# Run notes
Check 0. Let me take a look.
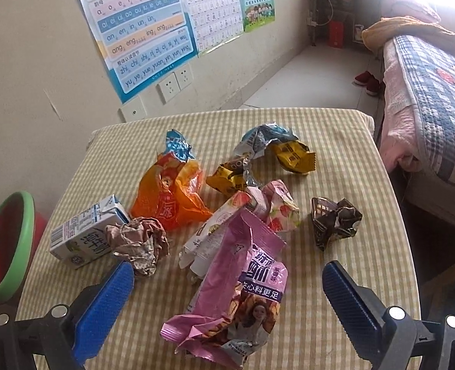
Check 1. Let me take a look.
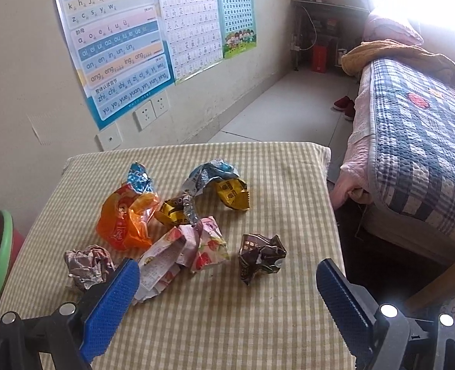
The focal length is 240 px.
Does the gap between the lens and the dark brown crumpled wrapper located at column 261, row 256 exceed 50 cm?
No
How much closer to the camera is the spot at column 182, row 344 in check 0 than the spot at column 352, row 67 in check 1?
94.1 cm
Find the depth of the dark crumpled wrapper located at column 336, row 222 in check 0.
21.2 cm
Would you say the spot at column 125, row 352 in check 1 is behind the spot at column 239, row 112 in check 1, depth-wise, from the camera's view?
No
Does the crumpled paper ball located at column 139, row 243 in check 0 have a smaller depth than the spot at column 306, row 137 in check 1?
Yes
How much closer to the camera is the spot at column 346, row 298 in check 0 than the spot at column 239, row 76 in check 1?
125.6 cm
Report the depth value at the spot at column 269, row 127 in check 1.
132.1 cm
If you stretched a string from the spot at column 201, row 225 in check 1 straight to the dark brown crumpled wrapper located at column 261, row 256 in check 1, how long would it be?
8.3 cm
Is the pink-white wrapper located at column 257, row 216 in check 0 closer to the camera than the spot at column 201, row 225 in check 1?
Yes
